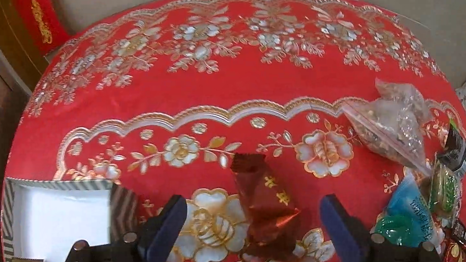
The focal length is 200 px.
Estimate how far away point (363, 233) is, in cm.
7.2
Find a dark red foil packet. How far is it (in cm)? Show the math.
Position in the image: (271, 211)
Endpoints: (243, 209), (293, 201)
Apparent span = √((293 − 243)² + (209 − 201)²) = 51 px
True span ≈ 2.8 cm
Distance from the camera = focal length × true span / apparent span = 200 × 2.8 / 51 = 11.0 cm
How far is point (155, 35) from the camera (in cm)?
22.8
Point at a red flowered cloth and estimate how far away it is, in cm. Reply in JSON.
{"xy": [149, 101], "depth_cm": 17.5}
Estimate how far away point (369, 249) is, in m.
0.062
